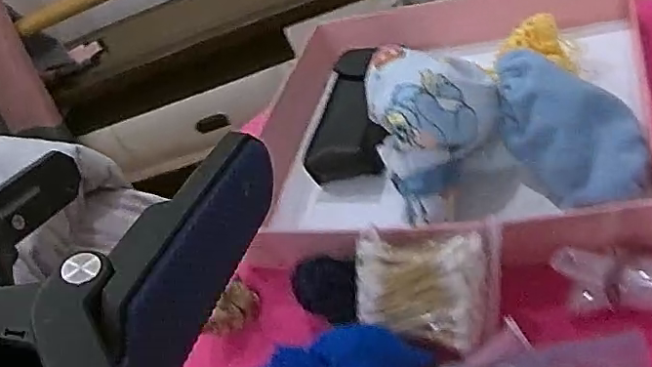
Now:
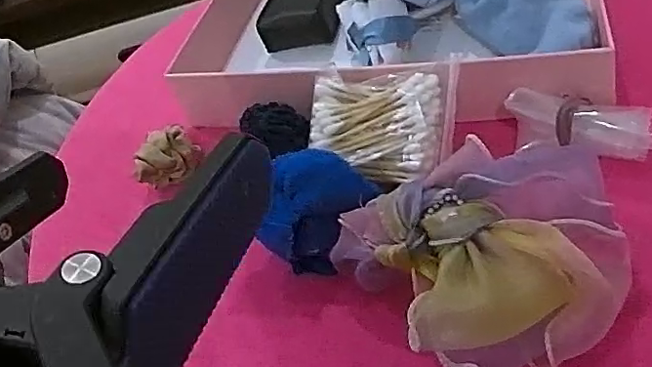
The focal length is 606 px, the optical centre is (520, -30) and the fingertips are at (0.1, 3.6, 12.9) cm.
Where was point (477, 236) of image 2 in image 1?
out of view
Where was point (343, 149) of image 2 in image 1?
[389, 313]
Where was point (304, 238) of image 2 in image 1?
out of view
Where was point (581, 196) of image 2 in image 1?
out of view
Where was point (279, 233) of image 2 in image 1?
out of view
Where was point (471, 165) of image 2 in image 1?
[509, 355]
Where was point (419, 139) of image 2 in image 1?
[463, 306]
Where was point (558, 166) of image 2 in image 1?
[598, 353]
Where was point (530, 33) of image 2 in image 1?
[579, 168]
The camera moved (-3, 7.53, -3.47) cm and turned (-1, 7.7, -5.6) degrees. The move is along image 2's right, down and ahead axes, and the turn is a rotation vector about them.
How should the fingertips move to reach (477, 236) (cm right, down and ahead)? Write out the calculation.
Match in image 1: out of view, so can't triangulate
Depth ≈ 23.3 cm
Right of the camera ≈ -1.8 cm
Down from the camera ≈ 11.0 cm
From the fingertips = (right, down, depth) − fingertips = (-1.8, 11.0, 23.3) − (0.1, 3.6, 12.9) = (-1.9, 7.4, 10.4) cm
Between the fingers? no
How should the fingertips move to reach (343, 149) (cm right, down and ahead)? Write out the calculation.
Match in image 1: (389, 313)
Lens distortion: too large to triangulate
Depth ≈ 30.7 cm
Right of the camera ≈ -9.6 cm
Down from the camera ≈ 9.7 cm
From the fingertips = (right, down, depth) − fingertips = (-9.6, 9.7, 30.7) − (0.1, 3.6, 12.9) = (-9.7, 6.1, 17.8) cm
Between the fingers? no
